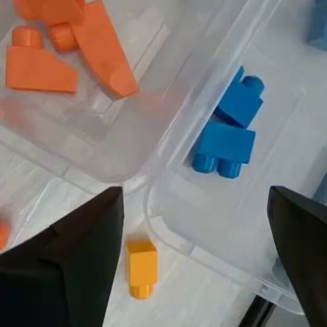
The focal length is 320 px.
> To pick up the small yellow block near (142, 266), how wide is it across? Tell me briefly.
Probably around 3.4 cm.
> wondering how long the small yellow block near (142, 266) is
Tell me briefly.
7.1 cm or so.
